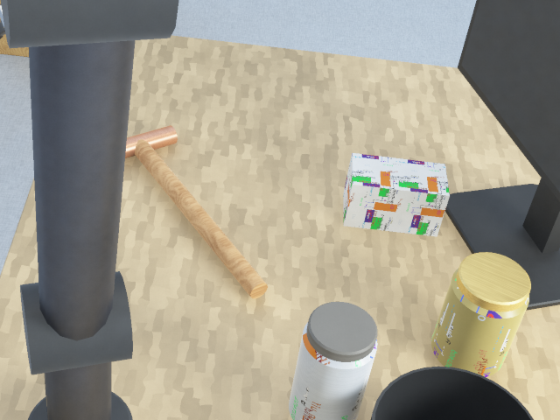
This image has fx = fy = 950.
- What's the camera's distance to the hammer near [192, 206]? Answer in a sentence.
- From the look of it, the hammer near [192, 206] is 1.23 meters from the camera.
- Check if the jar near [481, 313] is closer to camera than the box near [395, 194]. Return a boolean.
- True
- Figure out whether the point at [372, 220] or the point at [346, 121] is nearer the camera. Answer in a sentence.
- Comparing the point at [346, 121] with the point at [372, 220], the nearer to the camera is the point at [372, 220].
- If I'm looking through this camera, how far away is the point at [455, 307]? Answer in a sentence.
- The estimated depth of the point at [455, 307] from the camera is 1.05 meters.
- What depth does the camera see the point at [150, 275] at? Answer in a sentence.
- The point at [150, 275] sits 1.16 meters from the camera.
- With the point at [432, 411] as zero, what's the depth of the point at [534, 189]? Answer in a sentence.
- Taking the point at [432, 411] as the reference, the point at [534, 189] is farther away by 0.34 meters.
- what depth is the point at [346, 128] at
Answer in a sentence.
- Relative to the camera, the point at [346, 128] sits at a depth of 1.44 meters.
